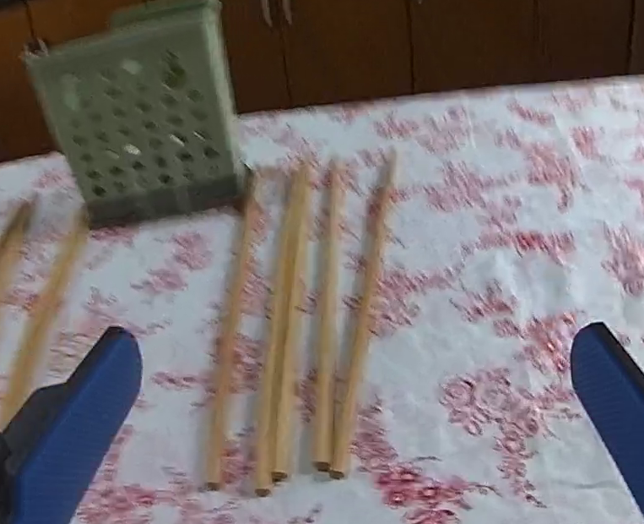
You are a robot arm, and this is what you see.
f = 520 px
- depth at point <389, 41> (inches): 55.8
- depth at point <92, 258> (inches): 13.5
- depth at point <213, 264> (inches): 12.8
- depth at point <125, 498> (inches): 8.0
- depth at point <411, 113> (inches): 18.0
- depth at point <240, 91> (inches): 58.5
